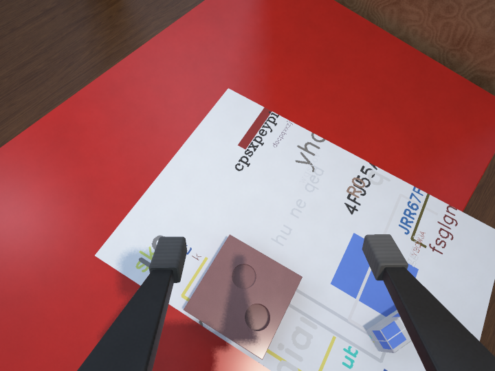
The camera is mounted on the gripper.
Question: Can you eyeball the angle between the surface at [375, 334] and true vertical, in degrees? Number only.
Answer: 0

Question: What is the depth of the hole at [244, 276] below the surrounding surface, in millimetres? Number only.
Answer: 4

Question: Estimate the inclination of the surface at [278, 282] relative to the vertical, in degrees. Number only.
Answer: 90

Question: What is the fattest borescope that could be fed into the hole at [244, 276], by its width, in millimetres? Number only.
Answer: 26

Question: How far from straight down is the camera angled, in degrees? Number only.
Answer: 24

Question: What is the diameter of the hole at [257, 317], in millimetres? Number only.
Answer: 26

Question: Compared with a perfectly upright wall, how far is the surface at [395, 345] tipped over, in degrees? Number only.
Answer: 89

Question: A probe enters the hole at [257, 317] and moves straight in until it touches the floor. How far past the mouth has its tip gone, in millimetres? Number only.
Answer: 10

